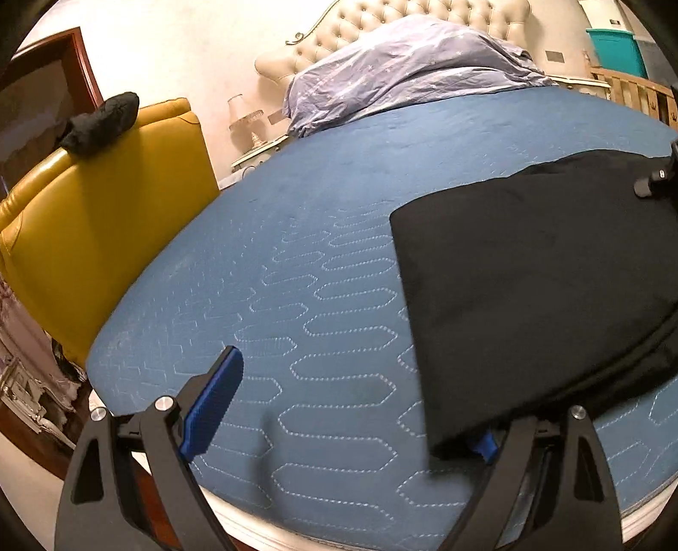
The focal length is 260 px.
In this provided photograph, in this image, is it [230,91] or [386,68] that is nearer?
[386,68]

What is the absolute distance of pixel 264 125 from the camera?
1.803m

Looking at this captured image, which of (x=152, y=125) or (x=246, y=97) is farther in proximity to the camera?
(x=246, y=97)

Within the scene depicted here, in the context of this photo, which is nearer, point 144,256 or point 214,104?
point 144,256

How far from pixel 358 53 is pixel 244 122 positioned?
3.535ft

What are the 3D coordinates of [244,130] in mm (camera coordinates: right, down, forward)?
(-732, -1119, 1735)

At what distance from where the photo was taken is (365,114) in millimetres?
1089

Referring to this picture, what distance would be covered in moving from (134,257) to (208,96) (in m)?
1.627

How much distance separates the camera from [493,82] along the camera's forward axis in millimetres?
789

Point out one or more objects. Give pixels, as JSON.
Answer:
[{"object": "mustard-yellow armchair", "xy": [104, 236]}, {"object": "blue mattress", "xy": [296, 253]}]

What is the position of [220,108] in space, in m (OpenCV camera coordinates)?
(-0.892, -1.254, 1.557)

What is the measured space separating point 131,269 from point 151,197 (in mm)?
213

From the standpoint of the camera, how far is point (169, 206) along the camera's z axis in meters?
0.658

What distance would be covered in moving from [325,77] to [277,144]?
619 millimetres

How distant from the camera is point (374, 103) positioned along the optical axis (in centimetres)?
106.9

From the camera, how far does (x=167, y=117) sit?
0.618m

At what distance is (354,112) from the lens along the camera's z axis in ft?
3.715

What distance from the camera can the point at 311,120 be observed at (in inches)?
49.12
